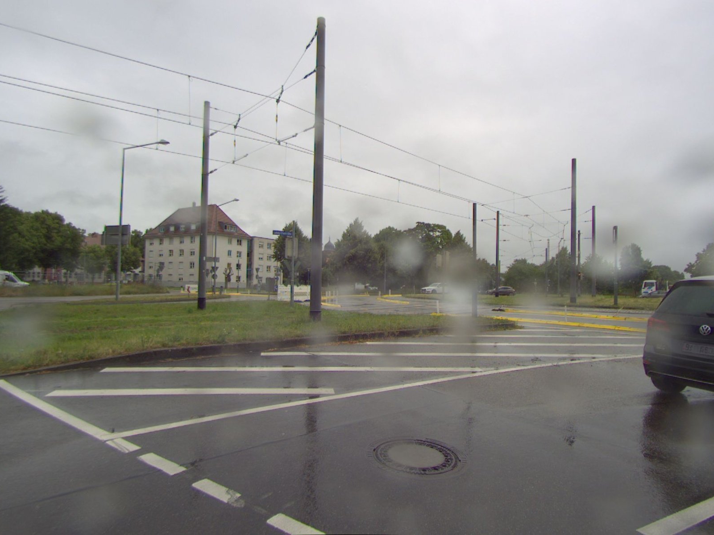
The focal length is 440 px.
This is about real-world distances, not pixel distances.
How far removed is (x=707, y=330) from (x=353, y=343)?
19.7 ft

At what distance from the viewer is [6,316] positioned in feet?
44.5

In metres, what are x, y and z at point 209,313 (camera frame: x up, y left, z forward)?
(-1.53, 5.15, 15.17)

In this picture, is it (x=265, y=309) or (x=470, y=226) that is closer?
(x=470, y=226)

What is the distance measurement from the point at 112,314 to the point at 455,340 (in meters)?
11.9

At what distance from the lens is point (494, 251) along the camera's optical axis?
153ft

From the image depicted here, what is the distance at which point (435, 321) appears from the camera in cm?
1132

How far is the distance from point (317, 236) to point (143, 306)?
9491 mm

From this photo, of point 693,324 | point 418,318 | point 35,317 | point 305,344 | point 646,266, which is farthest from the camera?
point 646,266

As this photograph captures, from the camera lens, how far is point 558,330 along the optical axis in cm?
1189

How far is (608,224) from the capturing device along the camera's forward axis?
22.7m

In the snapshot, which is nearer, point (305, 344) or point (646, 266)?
point (305, 344)

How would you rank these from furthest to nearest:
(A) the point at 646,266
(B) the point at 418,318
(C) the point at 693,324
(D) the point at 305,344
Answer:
1. (A) the point at 646,266
2. (B) the point at 418,318
3. (D) the point at 305,344
4. (C) the point at 693,324

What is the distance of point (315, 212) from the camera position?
12471mm

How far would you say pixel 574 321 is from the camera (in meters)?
14.1

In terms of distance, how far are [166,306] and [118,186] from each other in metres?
13.8

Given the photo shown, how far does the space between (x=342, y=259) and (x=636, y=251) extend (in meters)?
49.9

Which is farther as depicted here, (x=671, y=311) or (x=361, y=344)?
(x=361, y=344)

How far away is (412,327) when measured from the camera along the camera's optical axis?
10663mm

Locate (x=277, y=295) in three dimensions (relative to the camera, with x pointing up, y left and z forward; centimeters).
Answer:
(-165, 489, 2686)

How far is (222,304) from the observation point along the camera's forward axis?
1975cm

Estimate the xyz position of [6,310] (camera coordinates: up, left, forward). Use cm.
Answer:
(-143, 1217, 1500)

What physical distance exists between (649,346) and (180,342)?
678 cm
